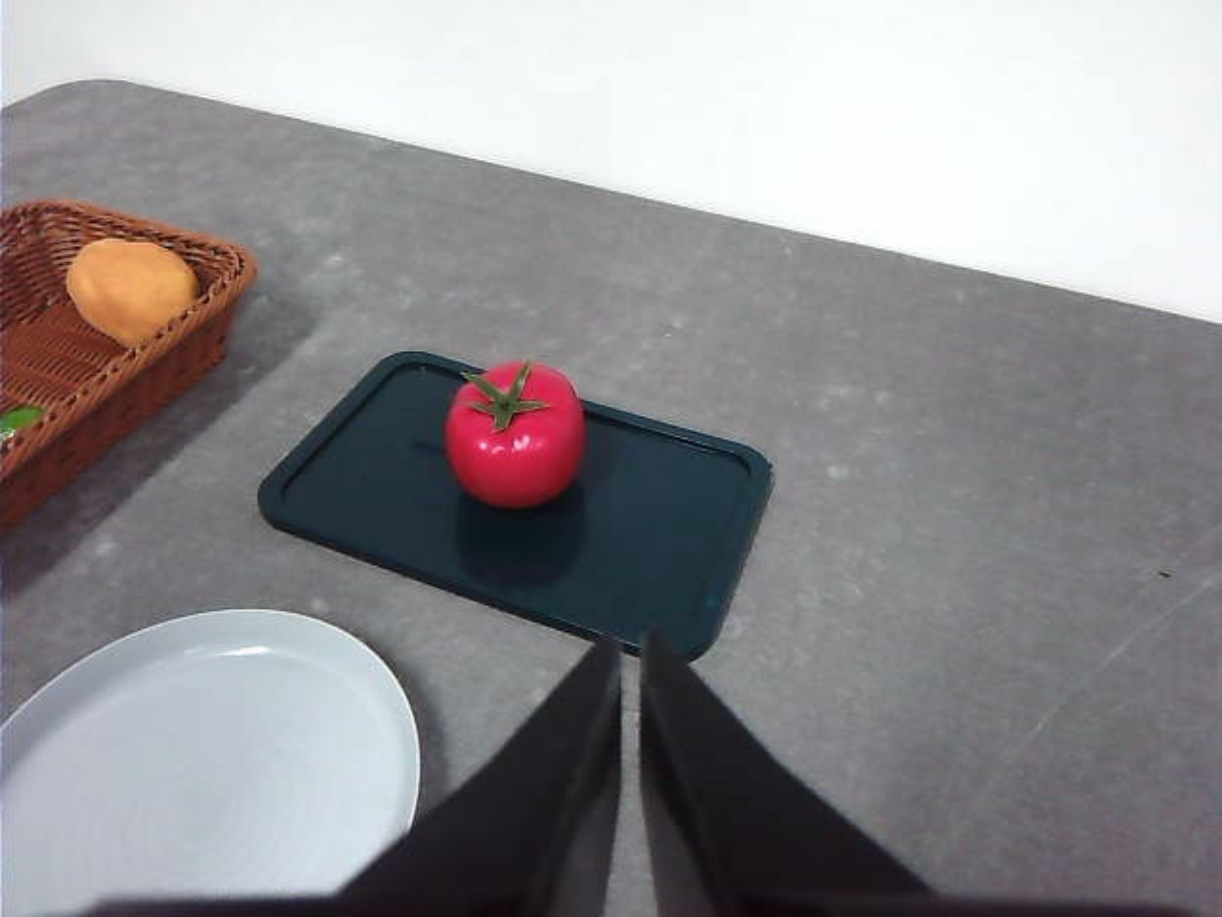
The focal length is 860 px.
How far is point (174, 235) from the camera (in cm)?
56.8
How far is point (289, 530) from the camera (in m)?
0.47
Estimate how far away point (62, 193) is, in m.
0.73
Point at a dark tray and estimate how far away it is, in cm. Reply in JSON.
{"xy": [650, 535], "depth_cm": 48.3}
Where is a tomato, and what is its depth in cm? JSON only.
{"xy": [516, 434], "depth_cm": 45.3}
